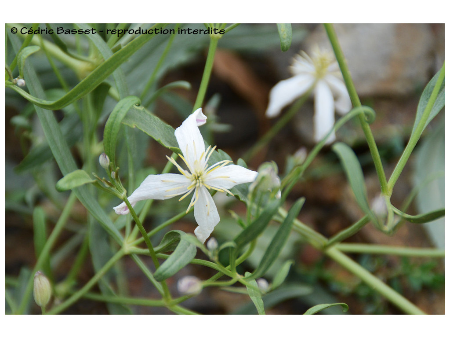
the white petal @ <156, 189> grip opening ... 0.7 centimetres
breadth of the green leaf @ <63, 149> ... 0.5 centimetres
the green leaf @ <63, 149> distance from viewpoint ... 18.4 centimetres
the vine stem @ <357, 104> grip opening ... 0.2 centimetres
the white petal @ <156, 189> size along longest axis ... 2.3 centimetres
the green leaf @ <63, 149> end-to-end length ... 7.4 centimetres
